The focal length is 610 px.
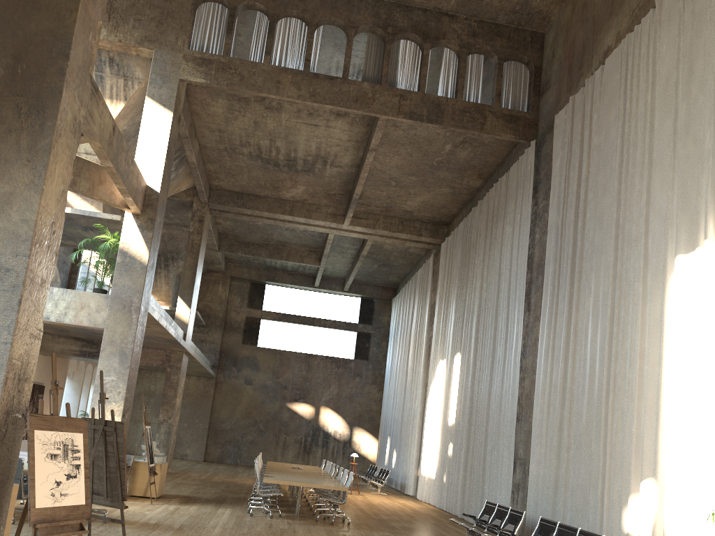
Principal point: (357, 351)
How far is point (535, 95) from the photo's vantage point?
14.1m

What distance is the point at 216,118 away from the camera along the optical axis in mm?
15701

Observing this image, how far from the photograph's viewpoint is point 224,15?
1369 centimetres

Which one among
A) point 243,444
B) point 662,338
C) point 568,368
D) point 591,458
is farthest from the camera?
point 243,444

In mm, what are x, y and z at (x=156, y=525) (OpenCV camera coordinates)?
(-3102, 2704, 9481)

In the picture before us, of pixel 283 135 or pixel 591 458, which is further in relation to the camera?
pixel 283 135

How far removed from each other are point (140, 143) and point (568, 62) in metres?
9.04

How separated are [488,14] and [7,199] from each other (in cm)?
1222

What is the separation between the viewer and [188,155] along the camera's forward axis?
55.1 feet

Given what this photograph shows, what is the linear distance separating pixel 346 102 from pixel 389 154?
10.8 ft

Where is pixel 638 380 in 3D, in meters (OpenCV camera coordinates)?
(3.86, 0.41, 8.43)

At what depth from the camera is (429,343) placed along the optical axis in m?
21.7

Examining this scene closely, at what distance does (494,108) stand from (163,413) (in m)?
12.9

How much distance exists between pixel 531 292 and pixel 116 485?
30.2 feet

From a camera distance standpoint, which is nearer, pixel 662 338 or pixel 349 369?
pixel 662 338

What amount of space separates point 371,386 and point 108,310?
1856cm

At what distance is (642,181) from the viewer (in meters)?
9.06

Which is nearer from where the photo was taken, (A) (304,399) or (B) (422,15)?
(B) (422,15)

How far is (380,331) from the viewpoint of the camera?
98.9 ft

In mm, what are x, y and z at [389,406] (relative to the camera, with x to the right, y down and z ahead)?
(1398, 2447, 26994)

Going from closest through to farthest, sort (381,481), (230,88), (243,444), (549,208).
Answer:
(549,208) < (230,88) < (381,481) < (243,444)

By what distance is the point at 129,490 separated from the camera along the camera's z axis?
41.4 ft

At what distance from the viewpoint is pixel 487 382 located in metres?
14.6
